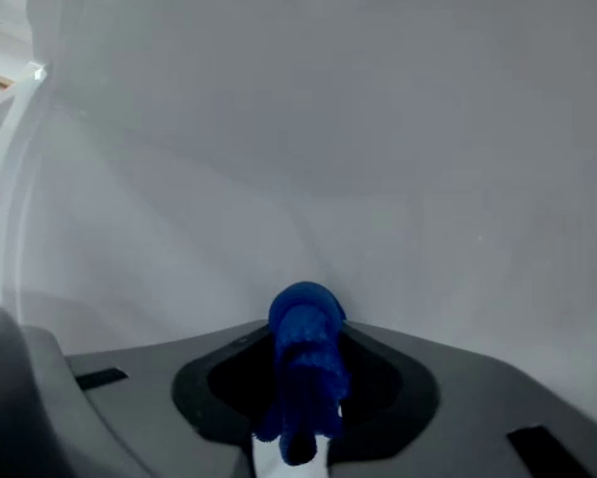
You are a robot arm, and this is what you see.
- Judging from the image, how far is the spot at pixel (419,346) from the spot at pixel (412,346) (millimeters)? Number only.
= 3
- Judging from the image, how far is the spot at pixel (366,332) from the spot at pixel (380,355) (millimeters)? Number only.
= 21
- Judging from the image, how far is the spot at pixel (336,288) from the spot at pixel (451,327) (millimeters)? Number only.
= 81
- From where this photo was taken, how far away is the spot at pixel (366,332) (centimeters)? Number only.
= 8.4
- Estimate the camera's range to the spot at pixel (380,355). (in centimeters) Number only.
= 6.4
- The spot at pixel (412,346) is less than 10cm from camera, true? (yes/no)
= yes
